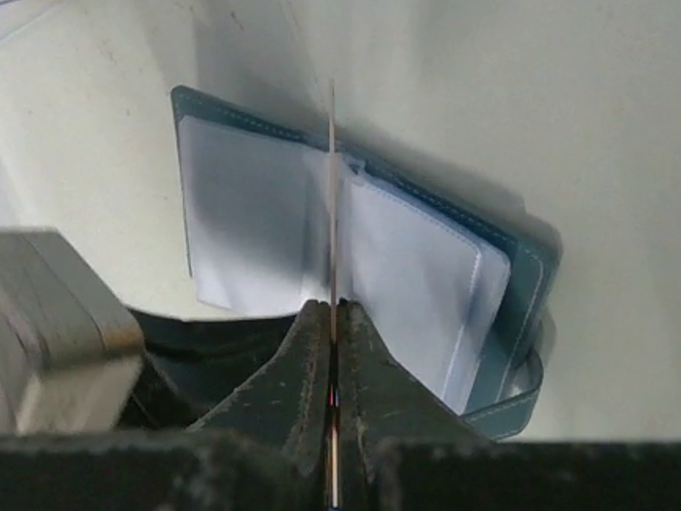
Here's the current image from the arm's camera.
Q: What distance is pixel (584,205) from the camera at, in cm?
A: 18.8 centimetres
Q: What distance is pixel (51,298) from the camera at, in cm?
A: 12.5 centimetres
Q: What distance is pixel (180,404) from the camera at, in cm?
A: 17.0 centimetres
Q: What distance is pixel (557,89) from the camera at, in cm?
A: 17.6 centimetres
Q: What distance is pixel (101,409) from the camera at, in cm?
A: 13.5 centimetres
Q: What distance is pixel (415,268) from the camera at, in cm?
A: 23.8 centimetres
